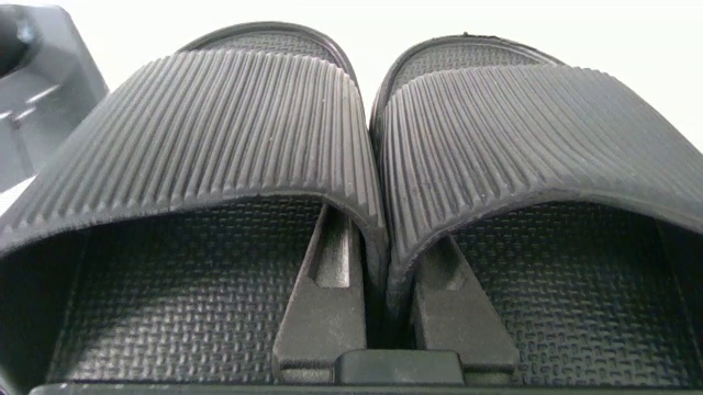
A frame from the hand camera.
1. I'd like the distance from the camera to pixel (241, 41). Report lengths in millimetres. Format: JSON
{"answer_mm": 145}
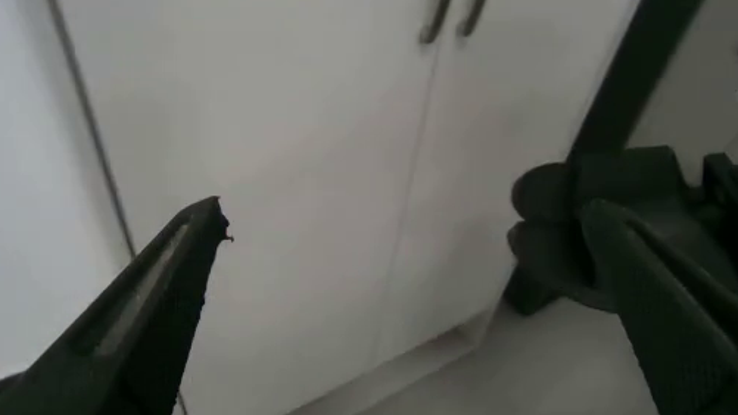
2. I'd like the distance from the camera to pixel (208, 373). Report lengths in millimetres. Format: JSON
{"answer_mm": 476}
